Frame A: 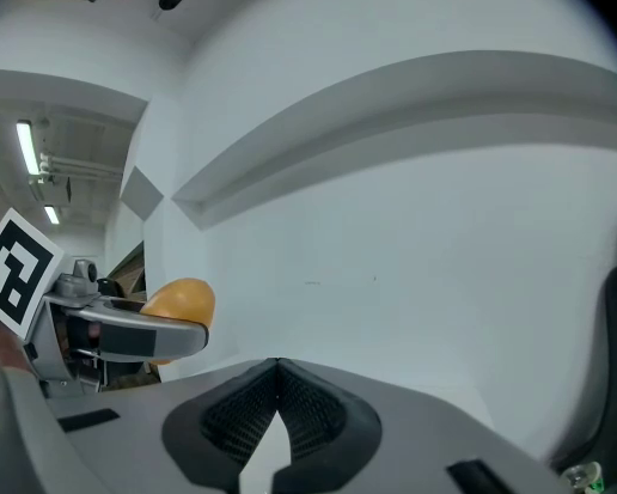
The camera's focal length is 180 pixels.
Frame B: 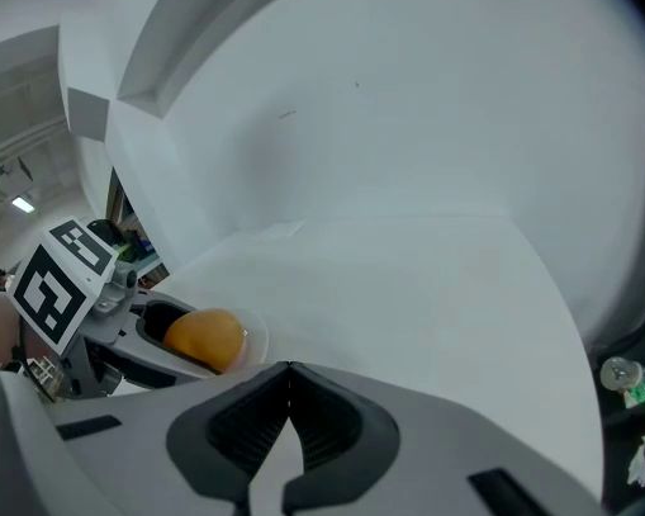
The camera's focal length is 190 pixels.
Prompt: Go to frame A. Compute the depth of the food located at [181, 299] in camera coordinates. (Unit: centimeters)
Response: The depth is 12 cm.

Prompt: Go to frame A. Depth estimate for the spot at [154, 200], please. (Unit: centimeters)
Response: 69 cm from the camera.

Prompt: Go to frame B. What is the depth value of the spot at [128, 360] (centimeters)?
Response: About 9 cm from the camera.

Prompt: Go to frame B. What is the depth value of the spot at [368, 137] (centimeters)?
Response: 35 cm from the camera.

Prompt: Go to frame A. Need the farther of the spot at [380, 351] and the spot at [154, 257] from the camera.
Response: Looks like the spot at [154, 257].

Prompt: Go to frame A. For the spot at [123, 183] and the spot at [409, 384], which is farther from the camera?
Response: Looks like the spot at [123, 183].

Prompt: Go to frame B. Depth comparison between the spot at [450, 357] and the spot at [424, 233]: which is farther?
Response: Looks like the spot at [424, 233].

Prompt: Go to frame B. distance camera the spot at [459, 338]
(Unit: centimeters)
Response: About 16 cm.

